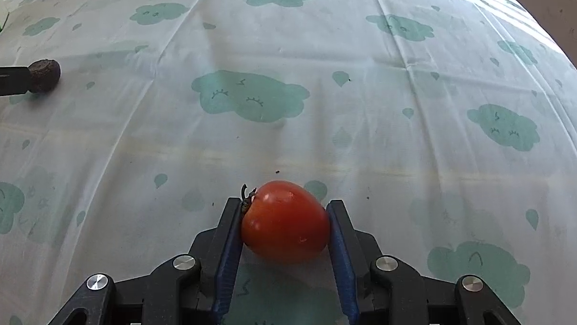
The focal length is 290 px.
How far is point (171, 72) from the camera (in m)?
0.192
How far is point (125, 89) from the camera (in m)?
0.182
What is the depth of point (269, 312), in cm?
10.1
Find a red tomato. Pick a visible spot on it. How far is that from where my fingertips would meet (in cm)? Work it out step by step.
Where the fingertips would meet: at (285, 211), depth ≈ 12.9 cm
Red tomato: at (286, 226), depth ≈ 9.9 cm
Ahead = object depth − fingertip depth = 9.9 − 12.9 = -3.0 cm
Right of the fingertips ≈ 0.0 cm
Down from the fingertips ≈ -0.3 cm
Total distance = √(ahead² + right² + down²) = √((-3.0)² + 0.0² + (-0.3)²) = 3.0 cm
